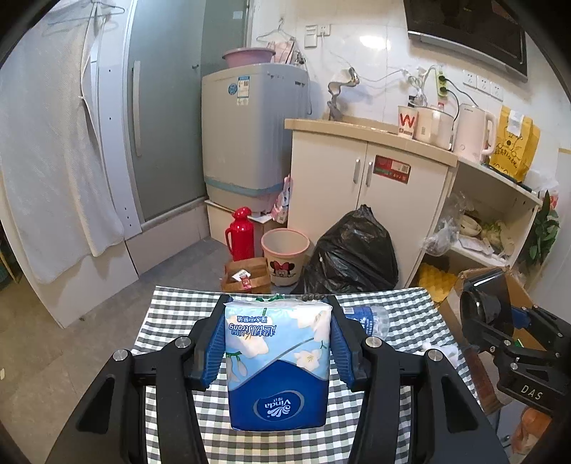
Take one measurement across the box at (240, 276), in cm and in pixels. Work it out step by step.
True size ≈ 17.6 cm
Opposite edges: (224, 276), (269, 276)
Size in pixels = 269 − 224 = 45 px
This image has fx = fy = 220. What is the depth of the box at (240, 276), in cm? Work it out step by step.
Depth = focal length × true size / size in pixels = 220 × 17.6 / 45 = 86.0 cm
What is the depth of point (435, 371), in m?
0.053
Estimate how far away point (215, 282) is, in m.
1.137
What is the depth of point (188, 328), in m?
0.326
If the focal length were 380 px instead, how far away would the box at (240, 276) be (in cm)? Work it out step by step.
Depth = focal length × true size / size in pixels = 380 × 17.6 / 45 = 148.6 cm
